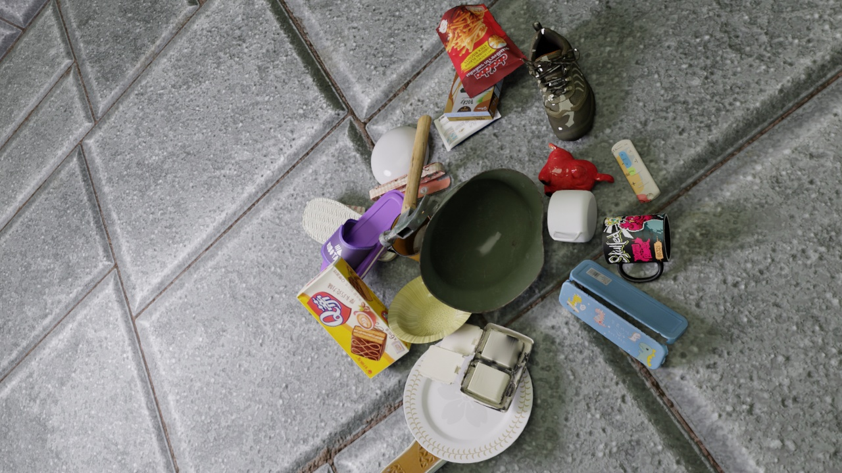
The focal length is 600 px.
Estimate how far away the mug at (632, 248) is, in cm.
103.2
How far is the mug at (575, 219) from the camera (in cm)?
108.0
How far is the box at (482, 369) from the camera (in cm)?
111.4
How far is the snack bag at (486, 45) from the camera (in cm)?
126.3
